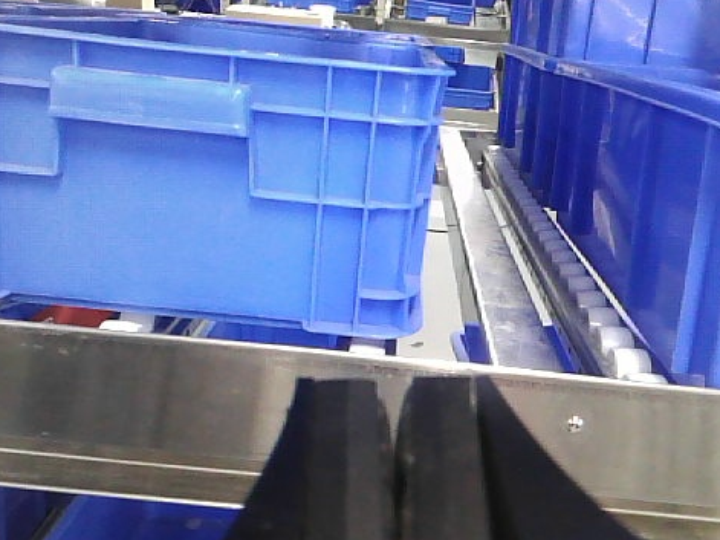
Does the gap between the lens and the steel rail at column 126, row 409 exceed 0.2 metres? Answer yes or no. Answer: yes
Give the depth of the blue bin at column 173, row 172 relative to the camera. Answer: around 0.428 metres
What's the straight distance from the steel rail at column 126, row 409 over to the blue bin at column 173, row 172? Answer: around 0.131 metres
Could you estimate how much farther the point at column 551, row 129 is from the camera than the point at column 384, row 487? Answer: around 0.761 metres
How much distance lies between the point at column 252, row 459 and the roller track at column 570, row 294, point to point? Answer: around 0.308 metres
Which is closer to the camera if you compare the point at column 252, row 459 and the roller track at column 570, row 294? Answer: the point at column 252, row 459
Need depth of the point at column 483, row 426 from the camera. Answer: around 0.099 metres
